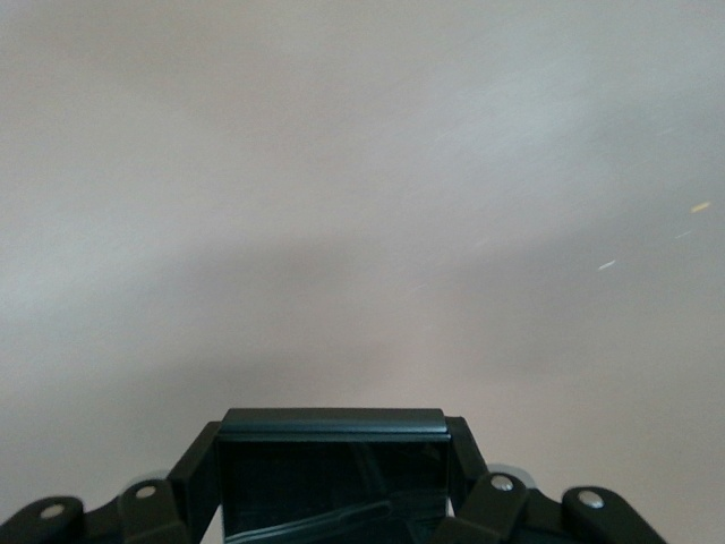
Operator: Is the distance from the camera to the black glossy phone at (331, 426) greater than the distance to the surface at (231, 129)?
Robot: no
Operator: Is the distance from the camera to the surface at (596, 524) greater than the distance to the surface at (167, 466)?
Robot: no
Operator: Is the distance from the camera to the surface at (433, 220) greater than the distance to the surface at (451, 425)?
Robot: yes
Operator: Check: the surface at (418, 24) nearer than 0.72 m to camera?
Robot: yes
